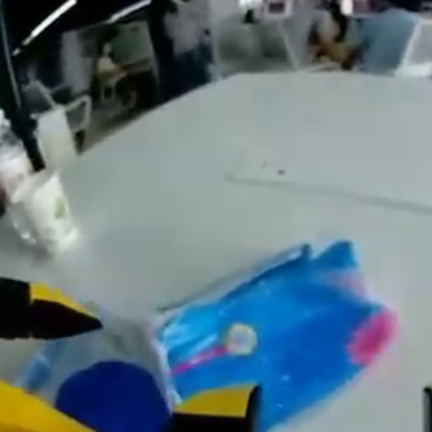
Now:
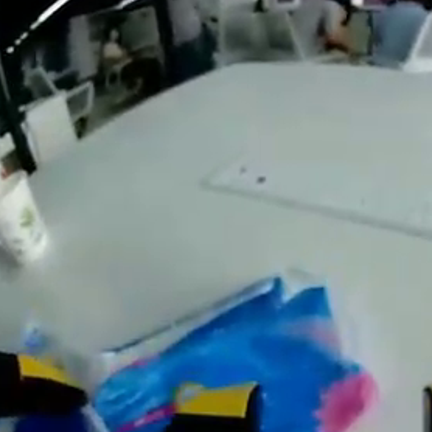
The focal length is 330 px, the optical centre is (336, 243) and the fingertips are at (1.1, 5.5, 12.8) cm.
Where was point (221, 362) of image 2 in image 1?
[266, 309]
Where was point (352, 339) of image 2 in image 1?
[375, 285]
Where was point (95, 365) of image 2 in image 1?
[145, 326]
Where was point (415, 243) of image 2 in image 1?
[421, 217]
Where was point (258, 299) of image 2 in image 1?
[289, 263]
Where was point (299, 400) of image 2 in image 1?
[331, 337]
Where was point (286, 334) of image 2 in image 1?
[319, 283]
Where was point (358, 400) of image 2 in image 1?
[383, 332]
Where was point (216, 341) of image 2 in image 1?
[258, 292]
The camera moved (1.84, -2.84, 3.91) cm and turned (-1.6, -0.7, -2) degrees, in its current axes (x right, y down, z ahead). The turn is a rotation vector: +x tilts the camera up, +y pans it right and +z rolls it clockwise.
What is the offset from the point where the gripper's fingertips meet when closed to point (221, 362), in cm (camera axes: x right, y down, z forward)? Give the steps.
In image 1: (266, 309)
Lens distortion: too large to triangulate
Depth by eye ≈ 14.4 cm
Right of the camera ≈ -5.5 cm
Down from the camera ≈ 5.7 cm
Offset = (right, down, depth) - fingertips = (-5.5, 5.7, 14.4) - (1.1, 5.5, 12.8) = (-6.6, 0.2, 1.6) cm
Is that point where the fingertips would close? no
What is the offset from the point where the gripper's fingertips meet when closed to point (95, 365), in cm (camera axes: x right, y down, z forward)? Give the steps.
In image 1: (145, 326)
Lens distortion: too large to triangulate
Depth by eye ≈ 15.3 cm
Right of the camera ≈ -14.9 cm
Down from the camera ≈ 7.6 cm
Offset = (right, down, depth) - fingertips = (-14.9, 7.6, 15.3) - (1.1, 5.5, 12.8) = (-16.0, 2.1, 2.5) cm
Is that point where the fingertips would close? no
